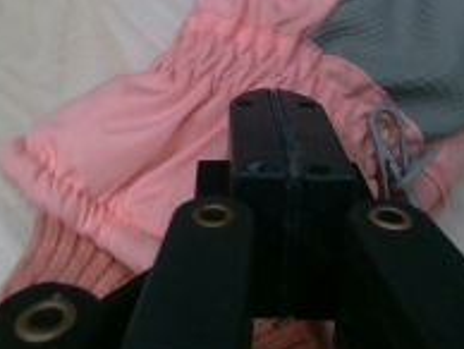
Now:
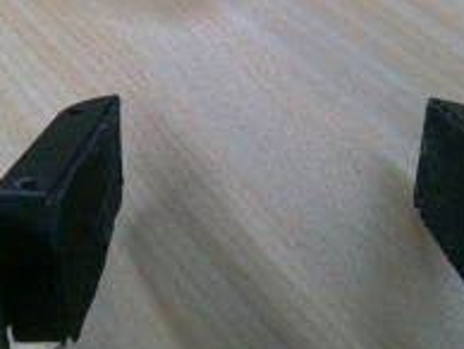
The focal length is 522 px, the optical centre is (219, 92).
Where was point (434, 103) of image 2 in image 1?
on the gripper
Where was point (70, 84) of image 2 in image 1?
out of view
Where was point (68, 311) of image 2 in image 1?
on the gripper
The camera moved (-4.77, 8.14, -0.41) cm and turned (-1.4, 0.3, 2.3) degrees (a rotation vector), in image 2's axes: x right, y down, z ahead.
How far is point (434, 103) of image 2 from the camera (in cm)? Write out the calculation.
Match in image 1: it moves with the camera, so can't triangulate
Depth ≈ 8.8 cm
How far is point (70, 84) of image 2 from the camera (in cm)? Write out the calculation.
Match in image 1: out of view, so can't triangulate
Depth ≈ 12.8 cm
